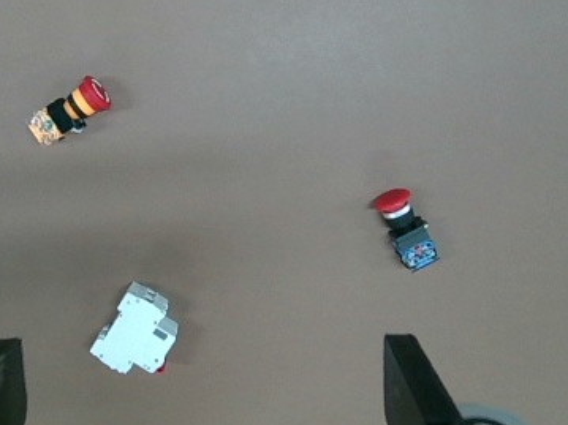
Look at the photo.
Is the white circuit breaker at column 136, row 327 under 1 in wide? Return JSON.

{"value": false}

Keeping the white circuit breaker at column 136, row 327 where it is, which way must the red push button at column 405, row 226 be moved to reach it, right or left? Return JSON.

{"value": "left"}

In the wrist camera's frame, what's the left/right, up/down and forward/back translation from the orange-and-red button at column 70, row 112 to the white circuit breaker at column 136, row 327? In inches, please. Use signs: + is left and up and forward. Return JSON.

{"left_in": -2.5, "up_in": -8.4, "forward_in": 0.3}

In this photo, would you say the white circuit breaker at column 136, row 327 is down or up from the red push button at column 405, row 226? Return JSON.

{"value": "down"}

